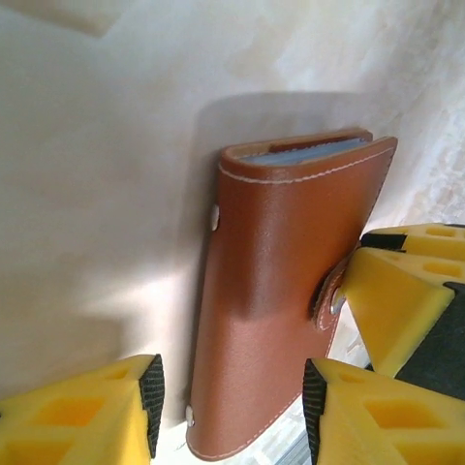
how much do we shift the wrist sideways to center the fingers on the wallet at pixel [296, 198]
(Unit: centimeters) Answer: right 1.4 cm
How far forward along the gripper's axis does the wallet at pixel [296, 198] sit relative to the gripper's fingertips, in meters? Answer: about 0.013 m
